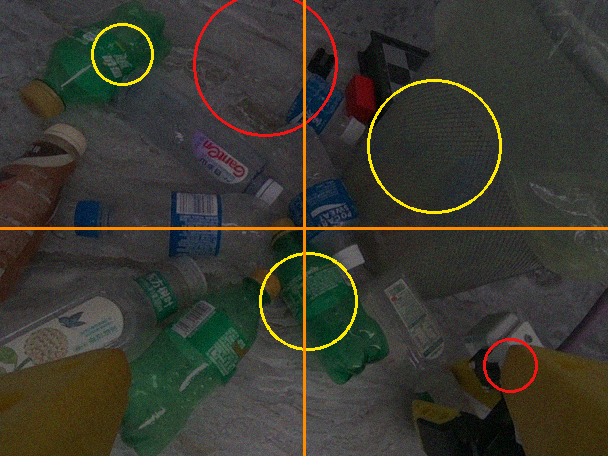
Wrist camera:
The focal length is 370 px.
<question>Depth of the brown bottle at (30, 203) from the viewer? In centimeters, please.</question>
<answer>Estimated at 26.9 centimeters.</answer>
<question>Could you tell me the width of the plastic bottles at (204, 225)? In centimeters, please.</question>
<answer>Somewhere near 5.4 centimeters.</answer>
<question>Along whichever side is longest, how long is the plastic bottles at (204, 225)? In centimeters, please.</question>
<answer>Probably 15.5 centimeters.</answer>
